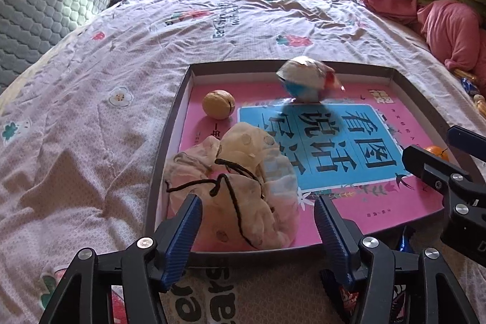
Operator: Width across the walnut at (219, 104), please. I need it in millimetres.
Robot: The walnut at (219, 104): about 33 mm.
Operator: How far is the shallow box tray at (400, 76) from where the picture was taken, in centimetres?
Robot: The depth is 27.0 cm.
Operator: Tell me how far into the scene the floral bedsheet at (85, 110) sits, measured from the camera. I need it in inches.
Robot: Looks like 8.3 in.
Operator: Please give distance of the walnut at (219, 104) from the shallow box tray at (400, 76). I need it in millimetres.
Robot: approx 261 mm
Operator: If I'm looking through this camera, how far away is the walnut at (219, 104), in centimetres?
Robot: The walnut at (219, 104) sits about 21.0 cm away.
